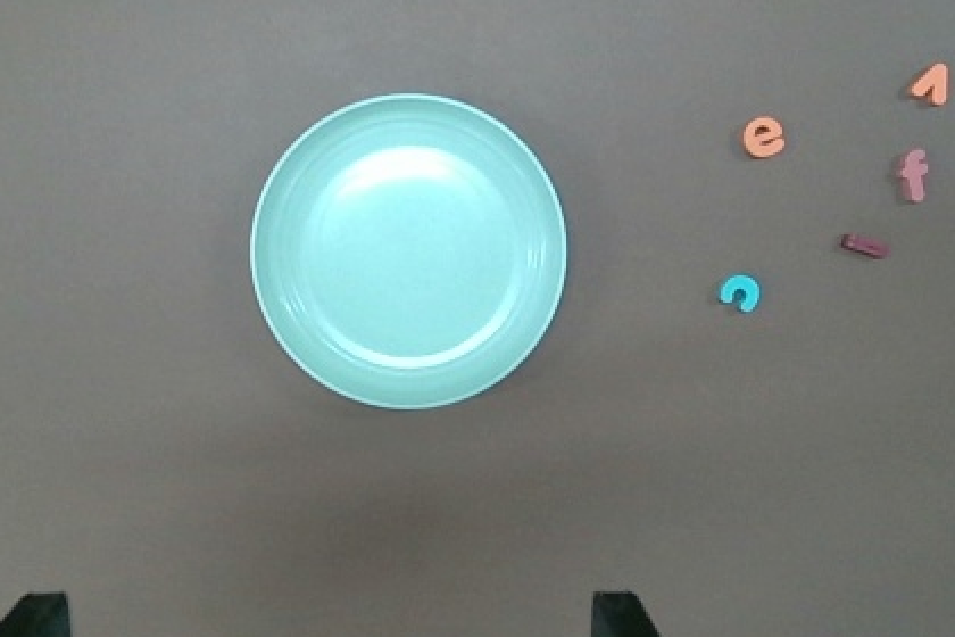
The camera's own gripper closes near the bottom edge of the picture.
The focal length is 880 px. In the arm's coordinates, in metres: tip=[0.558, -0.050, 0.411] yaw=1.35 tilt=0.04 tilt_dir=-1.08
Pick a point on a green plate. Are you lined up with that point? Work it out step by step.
Green plate: at (410, 244)
Going straight down, the gripper lands at: (393, 302)
Gap right in the picture ≈ 0.012 m
Gap up in the picture ≈ 0.038 m
Picture right, in the arm's axes = (cos(yaw), sin(yaw)) = (cos(1.35), sin(1.35)) = (0.219, 0.976)
Picture up, in the arm's axes = (-sin(yaw), cos(yaw)) = (-0.976, 0.219)
Move = gap right · picture right + gap up · picture up = 0.012 · (0.219, 0.976) + 0.038 · (-0.976, 0.219) = (-0.034, 0.020) m
Goal = tip + move = (0.558, -0.050) + (-0.034, 0.020) = (0.524, -0.030) m
Distance to move = √((-0.034)² + 0.020²) = 0.039 m
Lined up (within 0.02 m)? 0.039 ≥ 0.02, so no
